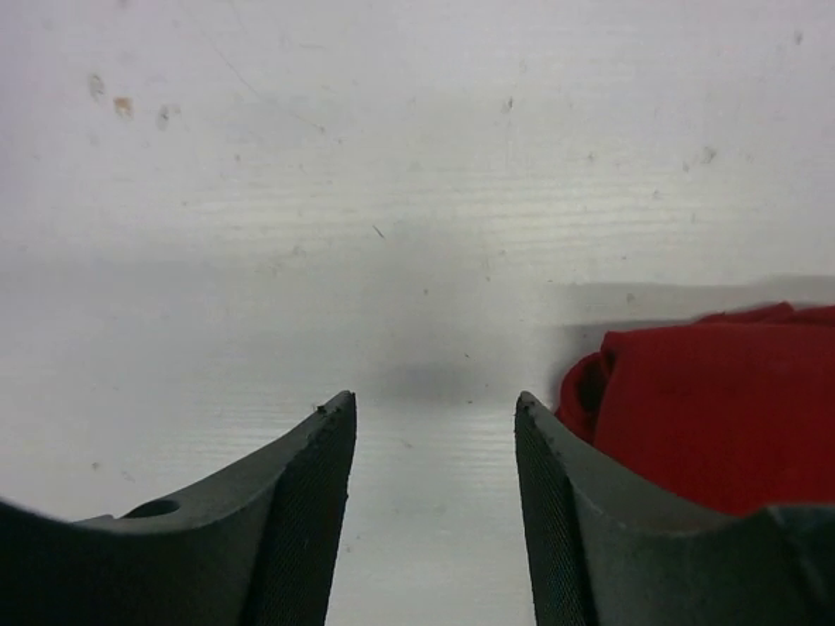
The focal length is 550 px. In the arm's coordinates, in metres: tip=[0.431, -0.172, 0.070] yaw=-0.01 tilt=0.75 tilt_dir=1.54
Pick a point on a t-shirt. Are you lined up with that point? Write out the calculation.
T-shirt: pixel (762, 403)
Where the gripper would land if it went straight down: (433, 395)
Error right in the image ≈ 0.108 m
Error up in the image ≈ 0.002 m
Image right, in the arm's axes = (cos(yaw), sin(yaw)) = (cos(-0.01), sin(-0.01)) = (1.000, -0.010)
Image up, in the arm's axes = (-sin(yaw), cos(yaw)) = (0.010, 1.000)
Move = error right × image right + error up × image up = 0.108 × (1.000, -0.010) + 0.002 × (0.010, 1.000) = (0.108, 0.001) m
New position = tip + move = (0.431, -0.172) + (0.108, 0.001) = (0.539, -0.171) m
Distance to move = √(0.108² + 0.001²) = 0.108 m
Lined up (within 0.02 m)? 0.108 ≥ 0.02, so no
